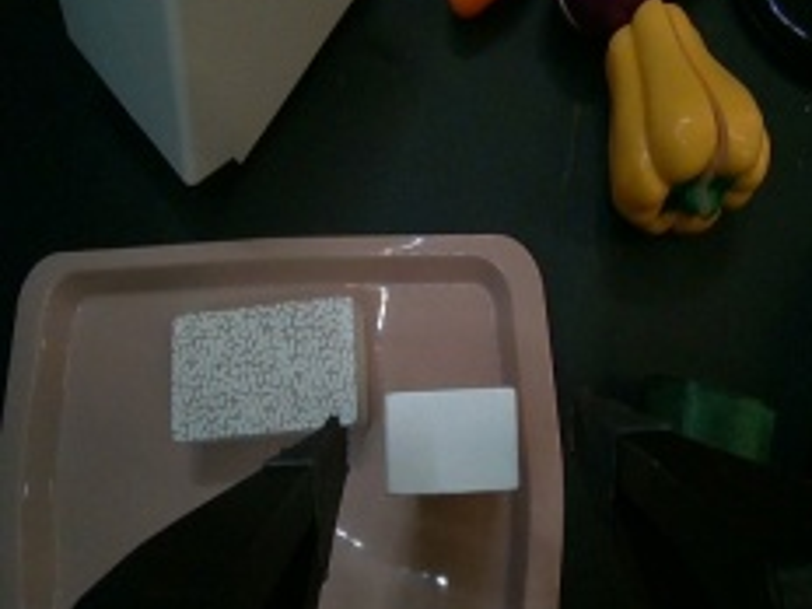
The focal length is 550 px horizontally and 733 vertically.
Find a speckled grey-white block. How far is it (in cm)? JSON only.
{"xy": [260, 365], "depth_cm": 18.0}
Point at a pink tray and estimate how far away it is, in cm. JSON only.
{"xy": [141, 509], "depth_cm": 20.0}
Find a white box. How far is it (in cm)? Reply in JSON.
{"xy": [211, 19], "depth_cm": 16.8}
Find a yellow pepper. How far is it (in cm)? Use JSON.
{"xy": [684, 120], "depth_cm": 16.0}
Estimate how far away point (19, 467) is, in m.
0.195
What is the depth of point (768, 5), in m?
0.195
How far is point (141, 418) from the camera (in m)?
0.202
